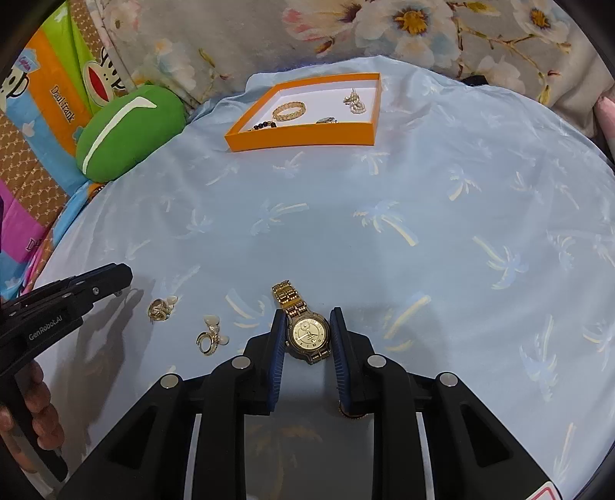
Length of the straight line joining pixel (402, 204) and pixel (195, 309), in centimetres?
17.7cm.
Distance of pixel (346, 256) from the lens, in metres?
0.157m.
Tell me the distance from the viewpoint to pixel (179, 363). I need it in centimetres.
12.9cm.
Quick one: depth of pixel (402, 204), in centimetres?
17.9cm.
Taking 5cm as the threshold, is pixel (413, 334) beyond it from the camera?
Yes.
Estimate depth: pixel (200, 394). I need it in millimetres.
65mm.
